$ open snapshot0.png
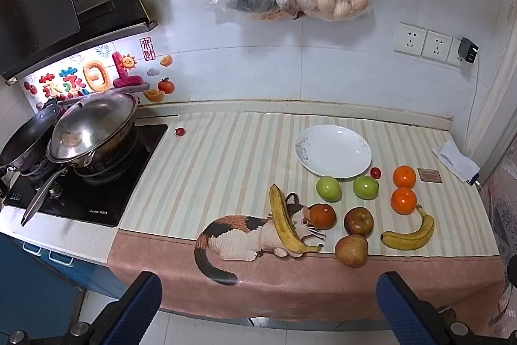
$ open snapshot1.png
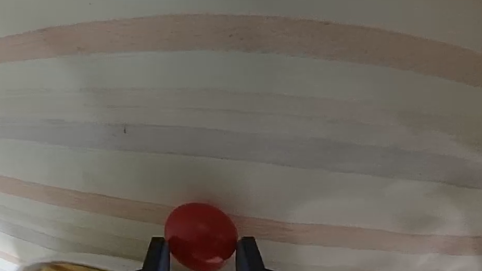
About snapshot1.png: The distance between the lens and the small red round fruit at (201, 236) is 5 inches.
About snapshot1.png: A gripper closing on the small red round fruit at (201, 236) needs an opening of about 1 inch.
